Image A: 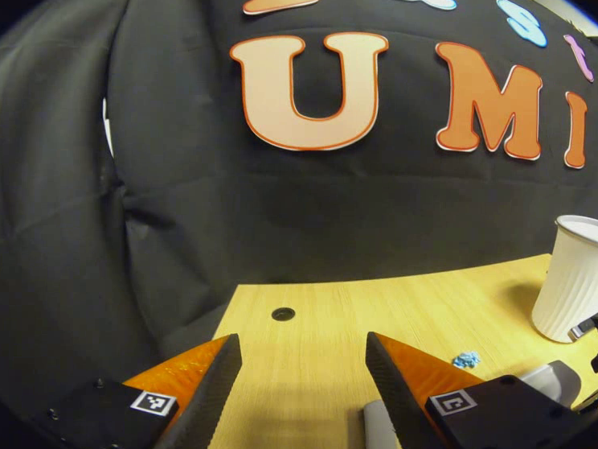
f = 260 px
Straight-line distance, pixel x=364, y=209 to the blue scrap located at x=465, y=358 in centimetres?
38.5 centimeters
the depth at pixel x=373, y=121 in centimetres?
43.0 centimeters
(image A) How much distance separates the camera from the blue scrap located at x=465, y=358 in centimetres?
30.7 centimeters
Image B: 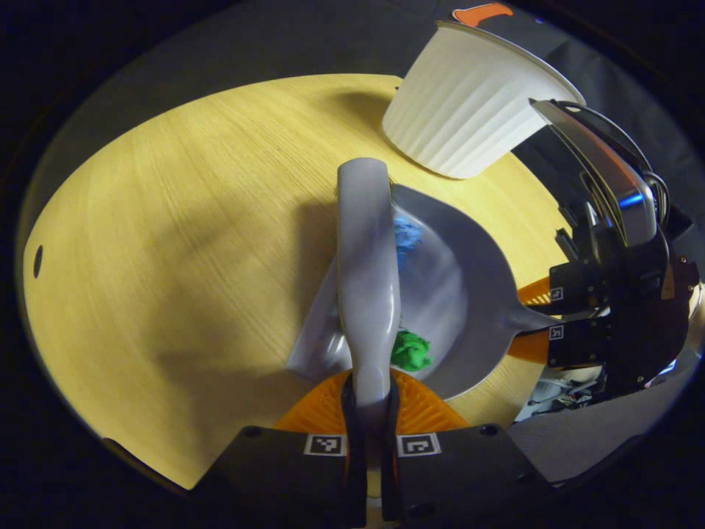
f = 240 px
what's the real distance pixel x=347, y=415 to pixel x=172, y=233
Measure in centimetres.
21.2 centimeters
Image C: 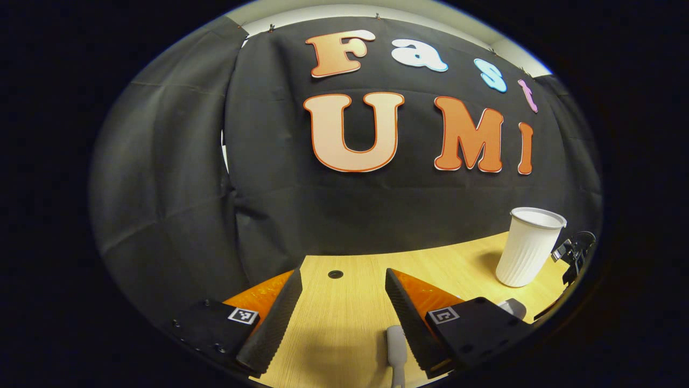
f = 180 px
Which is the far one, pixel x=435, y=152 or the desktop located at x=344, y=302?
pixel x=435, y=152
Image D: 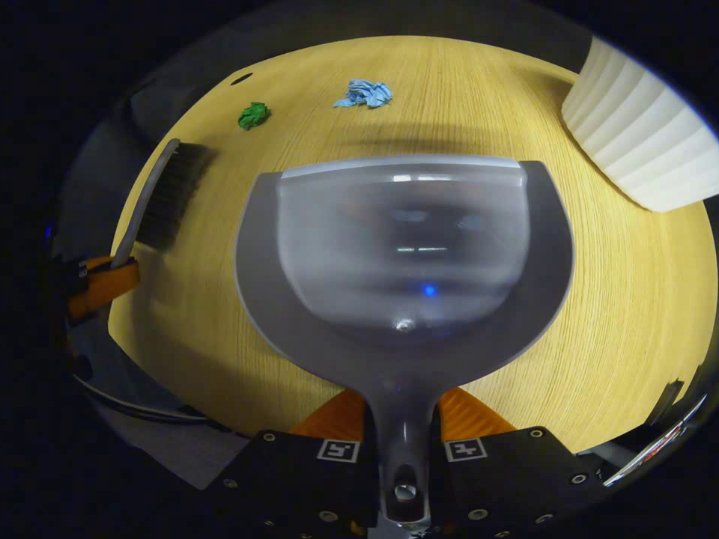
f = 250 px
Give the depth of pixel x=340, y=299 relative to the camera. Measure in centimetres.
15.1 centimeters
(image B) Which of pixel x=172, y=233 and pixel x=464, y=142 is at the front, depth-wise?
pixel x=172, y=233
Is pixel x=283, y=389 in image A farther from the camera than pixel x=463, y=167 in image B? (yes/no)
yes
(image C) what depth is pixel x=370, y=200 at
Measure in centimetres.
53.1 centimeters
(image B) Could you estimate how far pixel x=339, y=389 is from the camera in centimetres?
11.0 centimeters
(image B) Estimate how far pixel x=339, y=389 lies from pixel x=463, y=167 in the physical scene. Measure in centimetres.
30.3 centimeters
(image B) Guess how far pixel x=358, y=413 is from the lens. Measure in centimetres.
9.4 centimeters
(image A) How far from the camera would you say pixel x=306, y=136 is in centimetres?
45.1 centimeters
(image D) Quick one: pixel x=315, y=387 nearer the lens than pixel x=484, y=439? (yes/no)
no
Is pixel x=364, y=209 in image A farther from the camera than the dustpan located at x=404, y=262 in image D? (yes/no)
yes
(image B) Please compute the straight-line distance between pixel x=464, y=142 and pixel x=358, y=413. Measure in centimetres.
29.7 centimeters
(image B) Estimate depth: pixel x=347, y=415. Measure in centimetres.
8.8 centimeters
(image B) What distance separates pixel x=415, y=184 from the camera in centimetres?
25.6 centimeters
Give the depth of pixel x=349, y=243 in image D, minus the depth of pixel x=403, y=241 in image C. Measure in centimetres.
-41.5 centimeters
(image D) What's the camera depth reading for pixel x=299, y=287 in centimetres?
15.5 centimeters
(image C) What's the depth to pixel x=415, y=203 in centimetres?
52.5 centimeters
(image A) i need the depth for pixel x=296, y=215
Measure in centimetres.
51.7 centimeters
